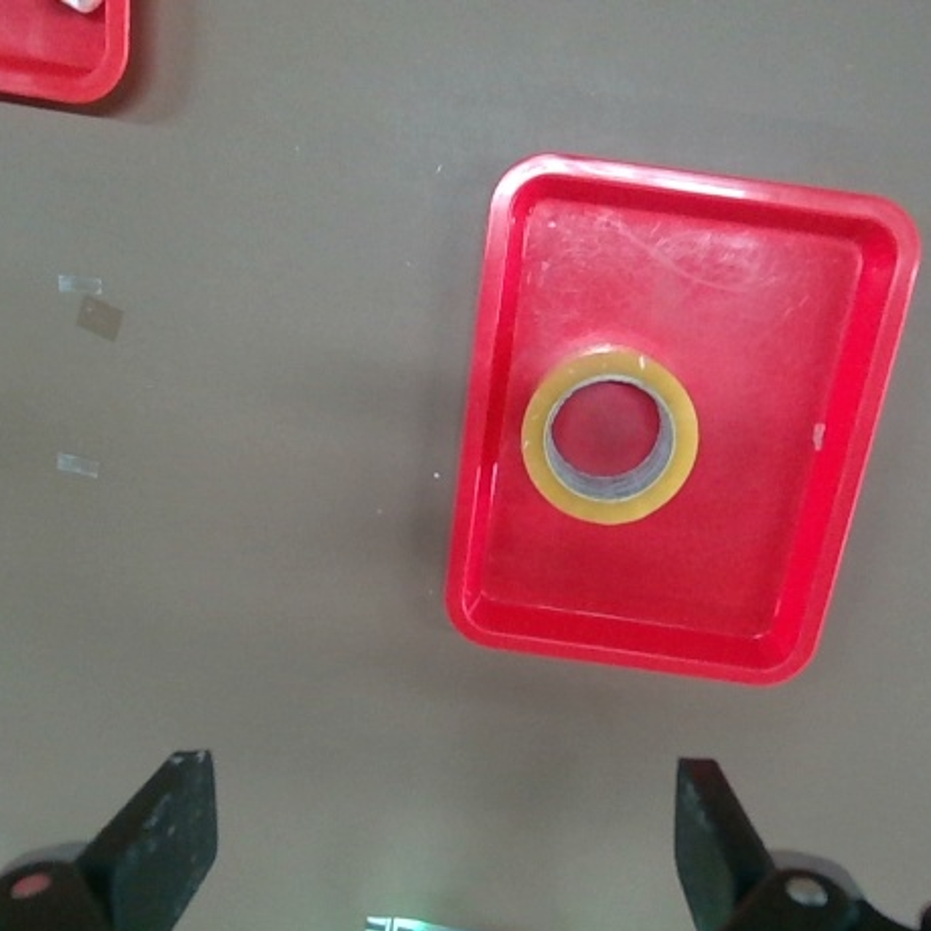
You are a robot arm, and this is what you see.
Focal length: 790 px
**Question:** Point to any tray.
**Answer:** (520, 619)

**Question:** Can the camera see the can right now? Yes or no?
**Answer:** no

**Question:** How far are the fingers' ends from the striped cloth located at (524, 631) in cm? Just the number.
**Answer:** striped cloth not found

